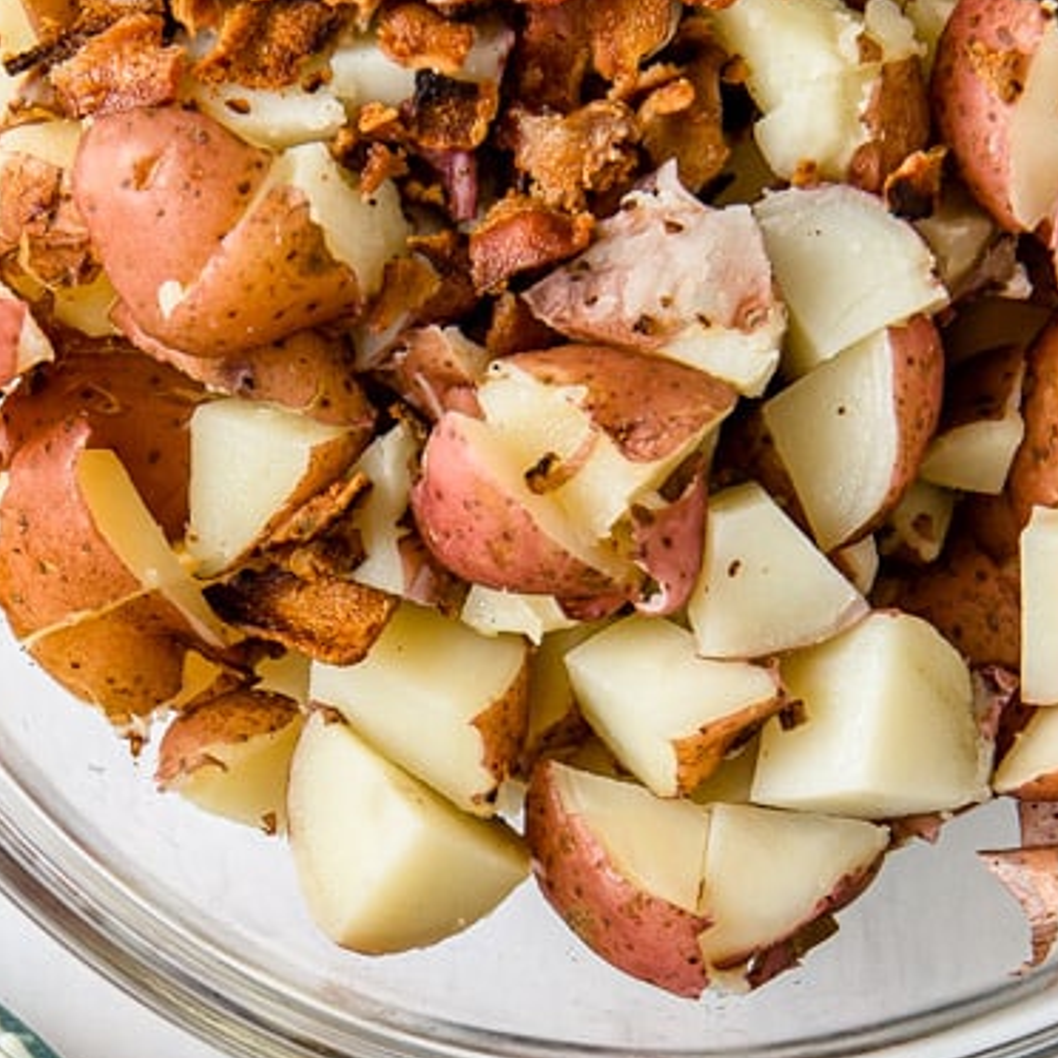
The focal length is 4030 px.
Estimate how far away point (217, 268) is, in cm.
47.7
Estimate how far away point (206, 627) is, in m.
0.508
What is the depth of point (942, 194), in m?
0.499
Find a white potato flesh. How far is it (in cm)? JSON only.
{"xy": [388, 846], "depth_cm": 50.9}
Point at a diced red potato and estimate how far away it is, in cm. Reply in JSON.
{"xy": [689, 877], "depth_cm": 50.4}
